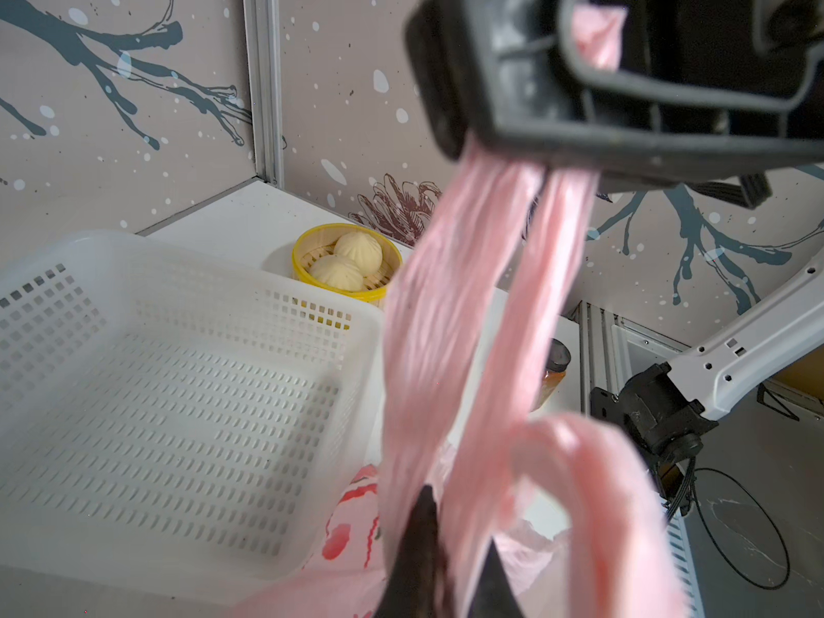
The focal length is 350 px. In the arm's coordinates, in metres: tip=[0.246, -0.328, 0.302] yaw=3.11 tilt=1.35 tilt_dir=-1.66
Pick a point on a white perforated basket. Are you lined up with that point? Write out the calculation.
White perforated basket: at (167, 393)
Spot straight below the gripper: (441, 498)
Gap right in the image ≈ -0.232 m
Gap up in the image ≈ 0.184 m
Image right, in the arm's axes = (cos(yaw), sin(yaw)) = (cos(3.11), sin(3.11)) = (-1.000, 0.032)
Image up, in the arm's axes = (-sin(yaw), cos(yaw)) = (-0.032, -1.000)
Move = gap right × image right + gap up × image up = -0.232 × (-1.000, 0.032) + 0.184 × (-0.032, -1.000) = (0.226, -0.191) m
Target = tip + move = (0.246, -0.328) + (0.226, -0.191) = (0.472, -0.519) m
Distance to move = √(0.226² + (-0.191)²) = 0.296 m
Lined up (within 0.02 m)? 0.296 ≥ 0.02, so no
